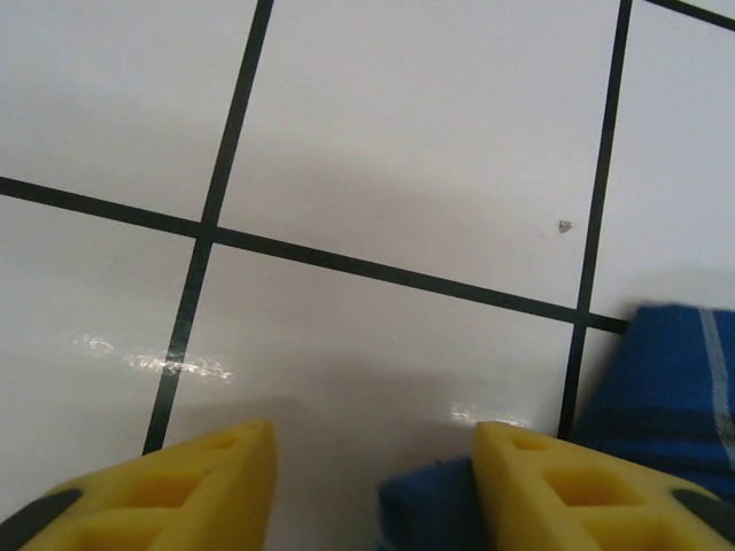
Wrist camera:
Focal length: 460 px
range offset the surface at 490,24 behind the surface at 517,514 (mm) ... 56
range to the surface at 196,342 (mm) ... 105
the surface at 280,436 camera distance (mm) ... 107
